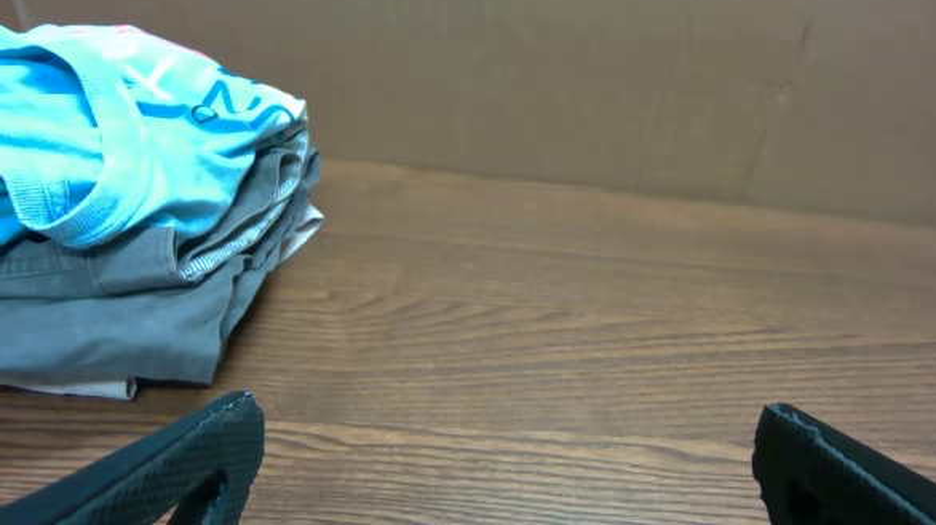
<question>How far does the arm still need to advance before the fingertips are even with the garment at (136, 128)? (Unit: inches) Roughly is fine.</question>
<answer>8in</answer>
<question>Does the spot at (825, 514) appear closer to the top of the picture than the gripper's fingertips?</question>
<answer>no</answer>
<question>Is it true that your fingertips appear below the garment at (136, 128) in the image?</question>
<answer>yes</answer>
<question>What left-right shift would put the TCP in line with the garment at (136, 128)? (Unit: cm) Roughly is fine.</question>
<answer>21cm left</answer>
